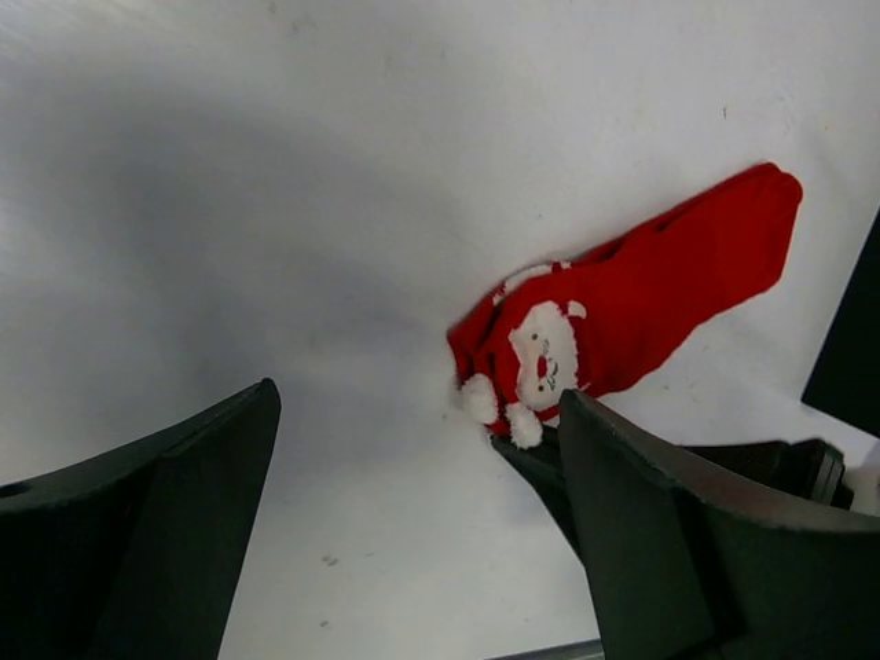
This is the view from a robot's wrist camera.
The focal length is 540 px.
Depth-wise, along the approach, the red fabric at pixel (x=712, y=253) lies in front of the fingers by 140mm.
